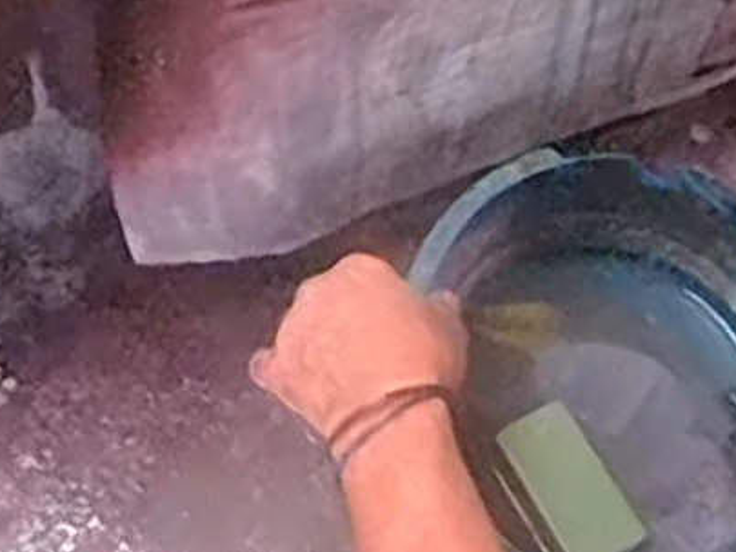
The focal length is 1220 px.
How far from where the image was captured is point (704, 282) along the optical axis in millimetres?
759

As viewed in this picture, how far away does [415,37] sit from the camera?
0.71 metres

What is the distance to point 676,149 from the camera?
0.97 metres

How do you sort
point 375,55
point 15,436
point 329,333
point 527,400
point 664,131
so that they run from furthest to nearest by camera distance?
point 664,131
point 15,436
point 527,400
point 375,55
point 329,333

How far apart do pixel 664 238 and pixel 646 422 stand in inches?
4.54

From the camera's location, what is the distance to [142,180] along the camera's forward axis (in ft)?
2.44

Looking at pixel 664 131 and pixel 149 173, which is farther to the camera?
pixel 664 131

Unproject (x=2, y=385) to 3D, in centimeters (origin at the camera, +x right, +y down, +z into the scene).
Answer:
(-27.0, 8.1, 90.0)

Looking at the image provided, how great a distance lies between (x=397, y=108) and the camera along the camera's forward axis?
2.519 ft

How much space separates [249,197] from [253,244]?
63 mm

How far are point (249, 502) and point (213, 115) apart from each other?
304mm

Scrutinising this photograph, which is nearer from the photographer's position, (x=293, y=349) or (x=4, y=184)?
(x=293, y=349)

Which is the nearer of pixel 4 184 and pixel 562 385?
pixel 562 385

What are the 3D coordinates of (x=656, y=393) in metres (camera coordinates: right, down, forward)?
(0.181, 0.073, 0.773)

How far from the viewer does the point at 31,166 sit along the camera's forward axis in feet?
3.18

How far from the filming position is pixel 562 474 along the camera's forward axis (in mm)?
728

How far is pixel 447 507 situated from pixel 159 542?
15.97 inches

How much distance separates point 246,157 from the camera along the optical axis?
29.23 inches

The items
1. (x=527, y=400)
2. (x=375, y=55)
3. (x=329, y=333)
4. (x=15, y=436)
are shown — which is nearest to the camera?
(x=329, y=333)

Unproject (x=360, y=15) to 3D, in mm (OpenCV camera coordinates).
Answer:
(-4, -141, 657)

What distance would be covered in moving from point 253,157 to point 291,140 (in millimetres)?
25

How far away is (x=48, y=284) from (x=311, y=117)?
308 mm

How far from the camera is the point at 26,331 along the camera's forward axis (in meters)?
0.92
